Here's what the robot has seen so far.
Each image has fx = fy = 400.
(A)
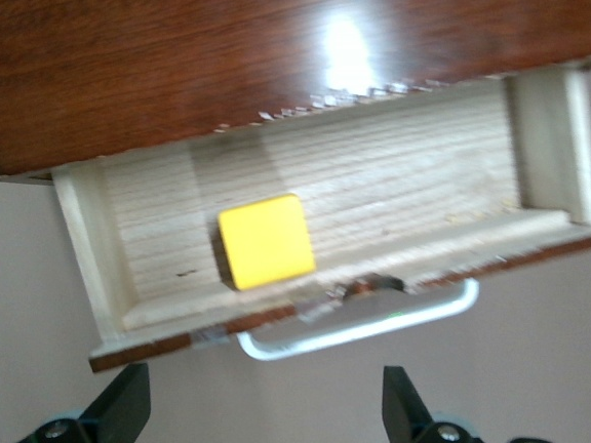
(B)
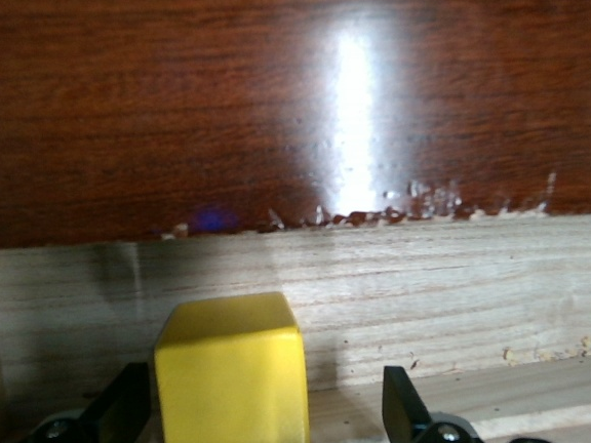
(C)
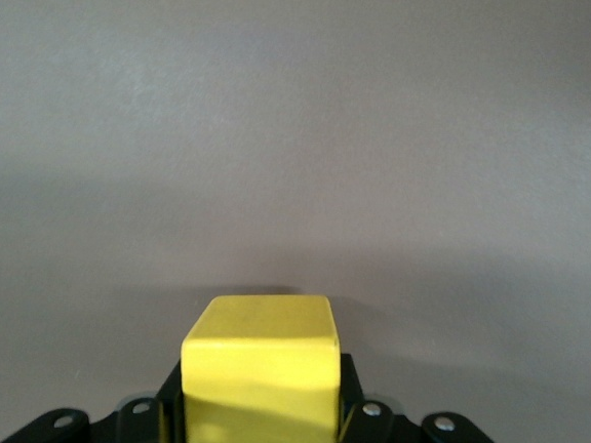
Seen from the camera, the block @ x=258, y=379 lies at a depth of 4.7 inches.
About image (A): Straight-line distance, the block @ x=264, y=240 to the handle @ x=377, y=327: 4.1 inches.
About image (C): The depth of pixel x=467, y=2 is 6.8 inches.
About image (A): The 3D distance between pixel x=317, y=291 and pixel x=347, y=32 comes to 5.6 inches.
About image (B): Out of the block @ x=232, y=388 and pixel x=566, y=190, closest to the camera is pixel x=566, y=190.
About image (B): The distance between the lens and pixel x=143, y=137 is 3.4 inches.
